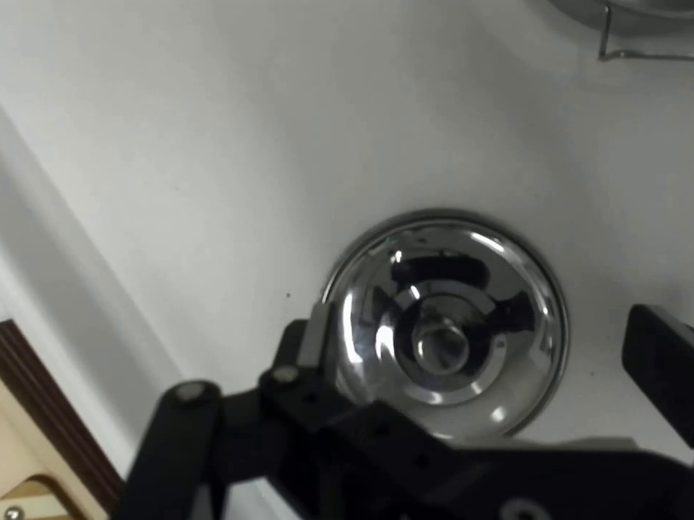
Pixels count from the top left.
Depth to the surface at [479, 384], please. Use a full sentence.
=> The distance between the camera and the surface at [479, 384] comes out to 19.5 cm.
Depth to the surface at [77, 214], please. Use a full sentence.
=> The distance between the camera and the surface at [77, 214] comes out to 21.2 cm.
Depth to the surface at [377, 188], please. Use a full sentence.
=> The distance between the camera and the surface at [377, 188] comes out to 19.5 cm.
Depth to the surface at [525, 331], please. Use a full sentence.
=> The distance between the camera and the surface at [525, 331] comes out to 19.1 cm.
Depth to the surface at [657, 63], please. Use a full sentence.
=> The distance between the camera and the surface at [657, 63] comes out to 17.7 cm.
Depth to the surface at [79, 160], please. Use a full sentence.
=> The distance between the camera and the surface at [79, 160] comes out to 20.9 cm.
For this image, determine the depth of the surface at [264, 382]. Use a full sentence.
=> The distance between the camera and the surface at [264, 382] comes out to 11.4 cm.
